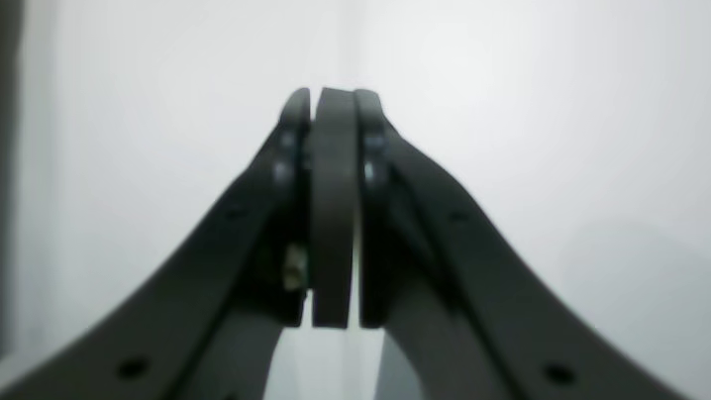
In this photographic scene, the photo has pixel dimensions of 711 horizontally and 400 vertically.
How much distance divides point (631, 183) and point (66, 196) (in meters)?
0.222

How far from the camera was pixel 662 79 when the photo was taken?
0.175 m

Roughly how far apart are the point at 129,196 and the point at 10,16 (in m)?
0.108

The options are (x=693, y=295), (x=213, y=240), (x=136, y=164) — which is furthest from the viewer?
(x=136, y=164)

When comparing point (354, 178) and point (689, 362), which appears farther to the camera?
point (689, 362)

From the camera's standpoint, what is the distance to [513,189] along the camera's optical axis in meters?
0.187

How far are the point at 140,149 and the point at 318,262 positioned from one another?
6.35 inches

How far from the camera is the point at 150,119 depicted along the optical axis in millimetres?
224

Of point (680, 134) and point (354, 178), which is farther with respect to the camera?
point (680, 134)

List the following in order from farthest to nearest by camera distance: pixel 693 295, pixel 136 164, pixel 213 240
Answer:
pixel 136 164 → pixel 693 295 → pixel 213 240

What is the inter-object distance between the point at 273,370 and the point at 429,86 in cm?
12.1

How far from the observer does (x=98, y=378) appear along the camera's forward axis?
5.5cm

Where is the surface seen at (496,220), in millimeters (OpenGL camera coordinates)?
(48, -7, -188)

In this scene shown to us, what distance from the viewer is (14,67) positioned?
0.797 feet

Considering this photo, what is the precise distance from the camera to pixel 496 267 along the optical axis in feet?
0.242

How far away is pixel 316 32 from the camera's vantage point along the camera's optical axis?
20.6cm

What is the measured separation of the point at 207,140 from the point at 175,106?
0.068 feet

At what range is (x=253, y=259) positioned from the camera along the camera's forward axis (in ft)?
0.255

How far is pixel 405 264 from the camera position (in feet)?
0.277

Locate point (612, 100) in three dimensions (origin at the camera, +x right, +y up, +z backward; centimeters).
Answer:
(8.4, 3.3, -17.9)

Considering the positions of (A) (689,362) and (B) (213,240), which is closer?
(B) (213,240)

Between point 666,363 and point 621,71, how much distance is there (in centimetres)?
9.4

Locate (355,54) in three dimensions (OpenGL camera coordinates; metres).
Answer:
(0.000, 0.055, -0.202)
